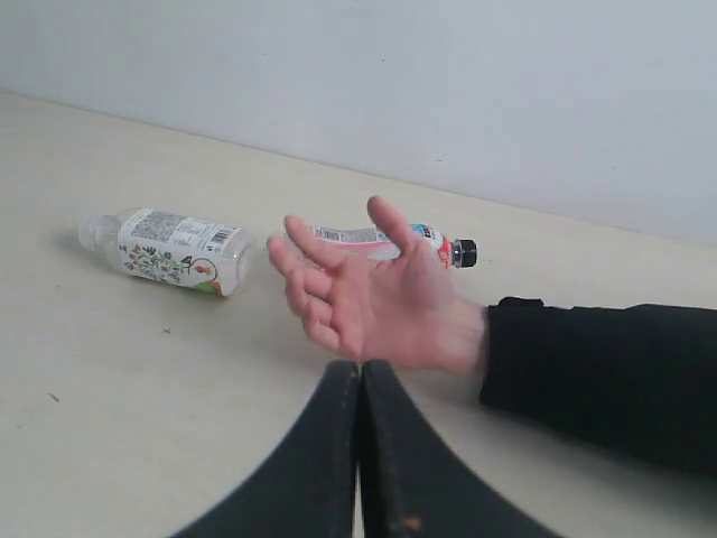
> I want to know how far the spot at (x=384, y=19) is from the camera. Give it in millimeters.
665mm.
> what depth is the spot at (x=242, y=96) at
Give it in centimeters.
79.3cm.
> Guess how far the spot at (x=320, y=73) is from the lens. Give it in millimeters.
731mm.
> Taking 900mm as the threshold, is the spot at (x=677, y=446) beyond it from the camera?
Nope.
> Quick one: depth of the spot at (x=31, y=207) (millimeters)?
673mm.
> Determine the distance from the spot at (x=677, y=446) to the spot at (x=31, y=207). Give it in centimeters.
69.8cm.
